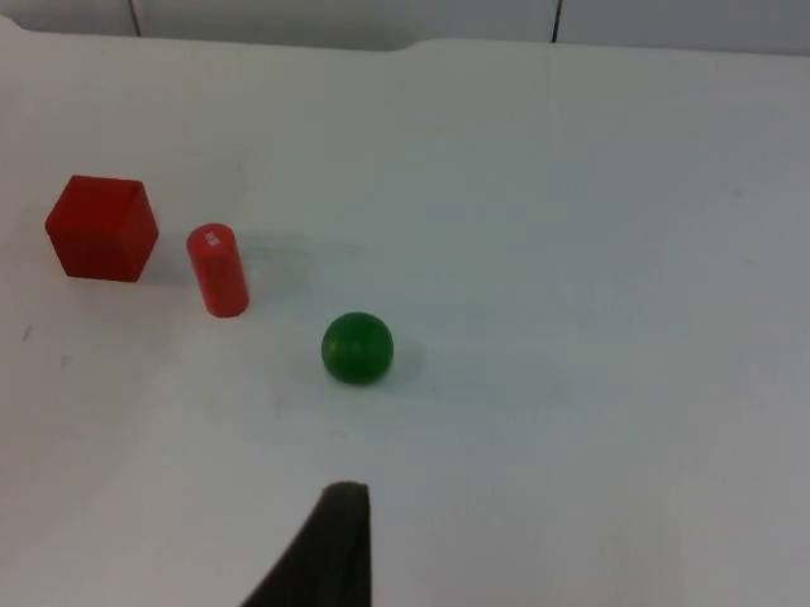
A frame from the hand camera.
Input: What's the length of the vector from the red cylinder at (211,243) to the green ball at (358,342)?
Output: around 108 mm
Input: how wide is the red block at (99,226), more than 140 mm? Answer yes or no.
Output: no
Input: From end to end, how long is the red cylinder at (211,243)?
Output: around 64 mm
Input: Can you estimate how wide the red cylinder at (211,243) actually is?
Output: around 28 mm
